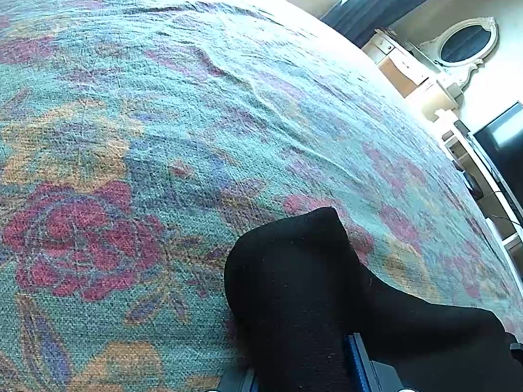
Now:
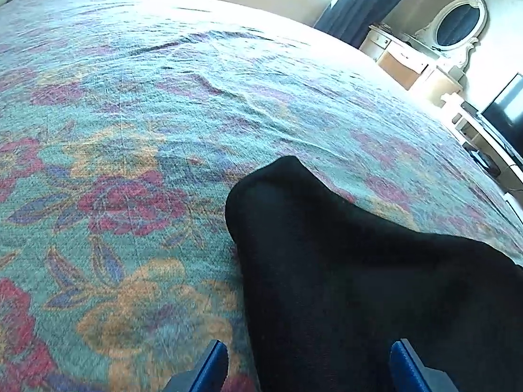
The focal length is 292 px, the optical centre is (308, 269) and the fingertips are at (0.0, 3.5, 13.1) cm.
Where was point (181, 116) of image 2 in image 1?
[169, 99]
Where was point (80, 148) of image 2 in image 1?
[24, 133]
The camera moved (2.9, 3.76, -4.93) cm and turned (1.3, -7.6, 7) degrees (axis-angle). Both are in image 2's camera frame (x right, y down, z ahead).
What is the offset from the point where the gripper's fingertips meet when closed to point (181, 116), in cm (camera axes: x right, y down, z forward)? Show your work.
Match in image 1: (169, 99)
Lens distortion: too large to triangulate
Depth by eye ≈ 20.8 cm
Right of the camera ≈ -10.8 cm
Down from the camera ≈ -13.1 cm
From the fingertips = (right, down, depth) - fingertips = (-10.8, -13.1, 20.8) - (0.0, 3.5, 13.1) = (-10.8, -16.6, 7.7) cm
Between the fingers? no
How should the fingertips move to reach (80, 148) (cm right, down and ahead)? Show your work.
Match in image 1: (24, 133)
Lens distortion: too large to triangulate
Depth by eye ≈ 14.0 cm
Right of the camera ≈ -15.5 cm
Down from the camera ≈ -8.3 cm
From the fingertips = (right, down, depth) - fingertips = (-15.5, -8.3, 14.0) - (0.0, 3.5, 13.1) = (-15.5, -11.8, 0.9) cm
Between the fingers? no
